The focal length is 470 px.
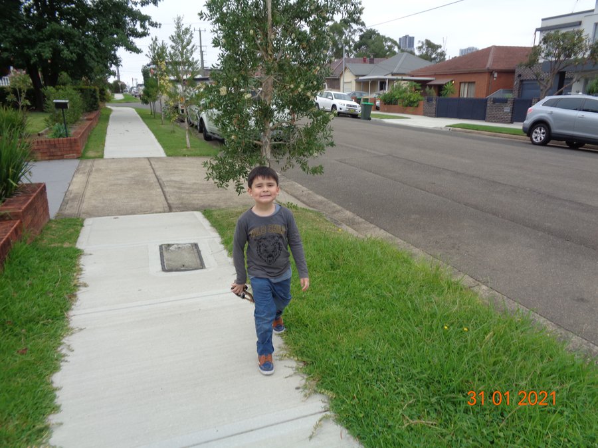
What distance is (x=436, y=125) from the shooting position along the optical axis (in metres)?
24.6

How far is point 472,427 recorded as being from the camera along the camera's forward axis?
246 cm

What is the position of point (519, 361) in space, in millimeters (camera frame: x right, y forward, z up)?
(1343, 2895, -838)

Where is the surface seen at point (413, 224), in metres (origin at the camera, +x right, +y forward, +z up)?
(1.63, 6.77, 0.00)

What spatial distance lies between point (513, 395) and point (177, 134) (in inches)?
637

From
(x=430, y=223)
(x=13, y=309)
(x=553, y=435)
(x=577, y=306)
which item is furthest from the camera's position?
(x=430, y=223)

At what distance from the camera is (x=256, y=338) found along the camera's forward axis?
3.43 metres

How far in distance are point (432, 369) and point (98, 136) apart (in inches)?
608

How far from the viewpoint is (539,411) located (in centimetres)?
251

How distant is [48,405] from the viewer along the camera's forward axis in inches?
103

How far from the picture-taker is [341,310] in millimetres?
3641

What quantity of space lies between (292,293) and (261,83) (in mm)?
2772

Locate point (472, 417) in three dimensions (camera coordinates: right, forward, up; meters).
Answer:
(0.91, 2.49, -1.02)

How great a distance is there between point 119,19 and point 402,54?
126 feet

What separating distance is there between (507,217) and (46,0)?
2485 cm

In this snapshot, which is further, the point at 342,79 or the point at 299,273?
the point at 342,79

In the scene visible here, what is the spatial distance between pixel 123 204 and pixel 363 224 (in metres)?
3.65

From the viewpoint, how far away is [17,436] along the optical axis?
2.35m

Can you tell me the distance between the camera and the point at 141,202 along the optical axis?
7.40 meters

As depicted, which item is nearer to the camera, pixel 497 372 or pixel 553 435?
pixel 553 435

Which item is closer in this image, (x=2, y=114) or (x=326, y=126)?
(x=326, y=126)

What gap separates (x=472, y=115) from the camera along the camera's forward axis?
2788 cm

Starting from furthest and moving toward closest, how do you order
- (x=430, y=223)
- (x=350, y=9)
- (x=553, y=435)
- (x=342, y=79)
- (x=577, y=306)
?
(x=342, y=79)
(x=430, y=223)
(x=350, y=9)
(x=577, y=306)
(x=553, y=435)
